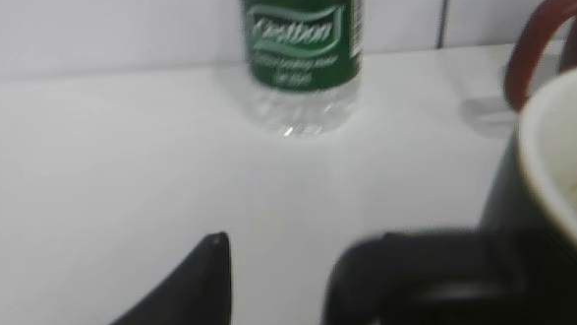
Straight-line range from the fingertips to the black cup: 5.7 cm.
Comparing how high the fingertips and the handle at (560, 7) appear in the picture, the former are lower.
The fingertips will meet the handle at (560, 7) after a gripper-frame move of 10.4 cm to the right, 5.4 cm up and 10.4 cm forward.
